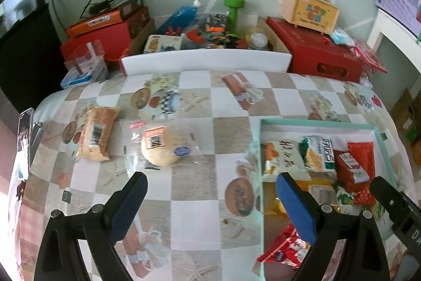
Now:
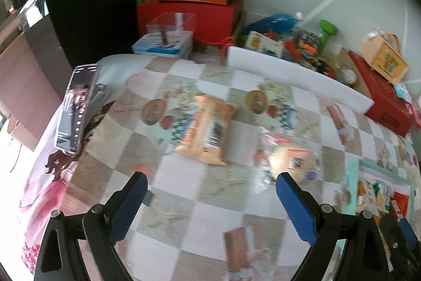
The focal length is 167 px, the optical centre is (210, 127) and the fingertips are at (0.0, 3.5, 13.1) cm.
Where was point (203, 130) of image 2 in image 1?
[87, 135]
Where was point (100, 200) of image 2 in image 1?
[44, 207]
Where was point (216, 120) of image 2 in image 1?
[94, 124]
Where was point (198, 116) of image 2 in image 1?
[85, 125]
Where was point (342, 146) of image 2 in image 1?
[244, 112]
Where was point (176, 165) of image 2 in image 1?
[82, 168]
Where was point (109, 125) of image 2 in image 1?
[44, 151]
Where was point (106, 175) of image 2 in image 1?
[45, 187]
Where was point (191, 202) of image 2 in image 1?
[91, 194]
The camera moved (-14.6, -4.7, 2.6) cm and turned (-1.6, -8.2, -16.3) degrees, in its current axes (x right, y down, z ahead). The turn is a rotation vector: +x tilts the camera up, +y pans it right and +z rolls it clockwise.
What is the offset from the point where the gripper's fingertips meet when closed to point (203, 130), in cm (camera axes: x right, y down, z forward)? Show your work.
In image 1: (87, 135)
Lens distortion: too large to triangulate
Estimated depth ≈ 20.5 cm
Right of the camera = (x - centre x) * depth / focal length = (203 - 210) * 20.5 / 167 = -0.9 cm
Down from the camera = (y - centre y) * depth / focal length = (130 - 127) * 20.5 / 167 = 0.4 cm
Offset = (right, down, depth) - fingertips = (-0.9, 0.4, 20.5) - (0.0, 3.5, 13.1) = (-0.9, -3.1, 7.4) cm
Would closing now pinch that exact spot? no
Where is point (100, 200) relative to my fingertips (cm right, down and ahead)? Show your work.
In image 1: (44, 207)
Lens distortion: noticeable, but triangulation still works here
Corrected for the turn = (44, 207) rotated by (1.6, 8.2, 16.3) degrees = (74, 152)
Disparity in y = 152 - 200 = -48 px
Pixels from centre = 152 - 127 = 25 px
Depth = (focal length * move down - pixels from centre * move ahead) / disparity = (167 * (-4.7) - 25 * 2.6) / (-48) = (-784.9 - 65) / (-48) = -849.9 / (-48) = 17.7 cm
Right of the camera ≈ -15.2 cm
Down from the camera ≈ 10.0 cm
Offset = (right, down, depth) - fingertips = (-15.2, 10.0, 17.7) - (0.0, 3.5, 13.1) = (-15.2, 6.5, 4.6) cm
Would closing now pinch that exact spot? no
